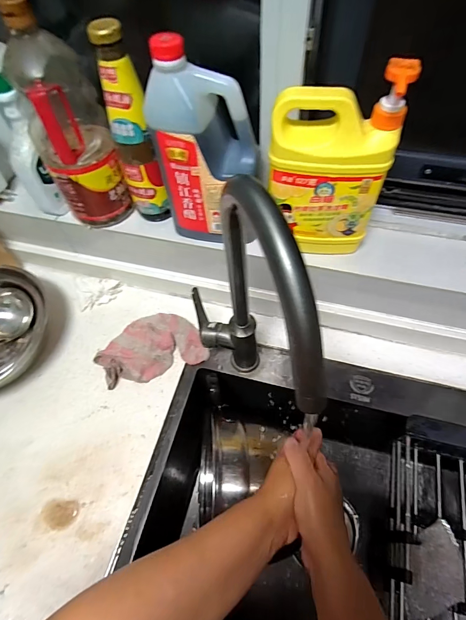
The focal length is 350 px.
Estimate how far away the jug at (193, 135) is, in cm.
47.6
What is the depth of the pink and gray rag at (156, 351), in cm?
60.5
